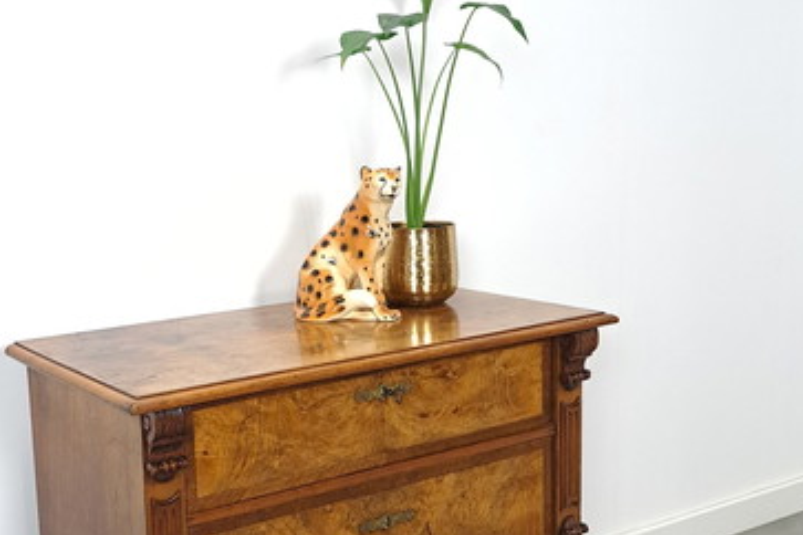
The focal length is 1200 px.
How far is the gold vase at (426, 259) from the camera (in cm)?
219.1
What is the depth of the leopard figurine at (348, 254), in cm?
210.0
